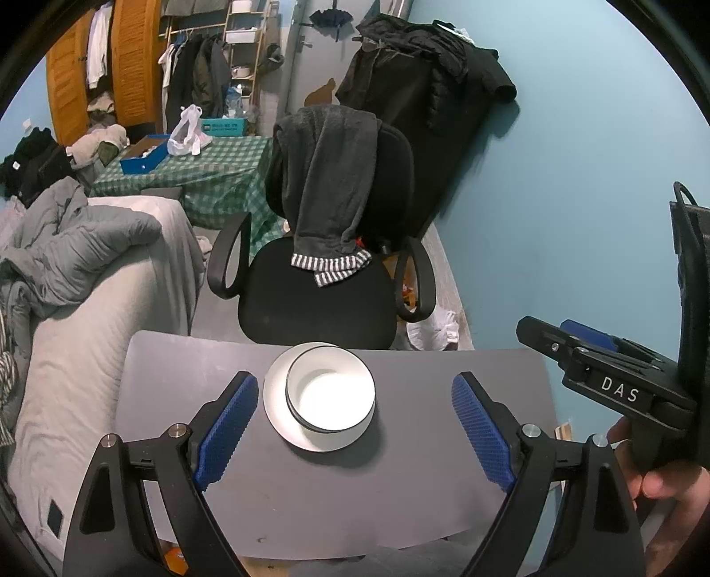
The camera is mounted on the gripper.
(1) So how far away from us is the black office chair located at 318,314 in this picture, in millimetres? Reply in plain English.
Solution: The z-distance from the camera to the black office chair located at 318,314 is 760 millimetres.
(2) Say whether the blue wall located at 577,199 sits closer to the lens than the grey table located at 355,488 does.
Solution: No
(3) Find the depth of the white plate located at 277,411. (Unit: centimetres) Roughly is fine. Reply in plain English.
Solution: The depth of the white plate located at 277,411 is 37 centimetres.
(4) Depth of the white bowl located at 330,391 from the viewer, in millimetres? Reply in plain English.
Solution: The depth of the white bowl located at 330,391 is 317 millimetres.
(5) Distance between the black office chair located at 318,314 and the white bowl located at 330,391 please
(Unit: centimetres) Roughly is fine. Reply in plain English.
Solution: The Euclidean distance from the black office chair located at 318,314 to the white bowl located at 330,391 measures 45 centimetres.
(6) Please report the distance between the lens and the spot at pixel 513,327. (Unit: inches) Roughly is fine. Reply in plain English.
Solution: The range from the camera to the spot at pixel 513,327 is 28 inches.
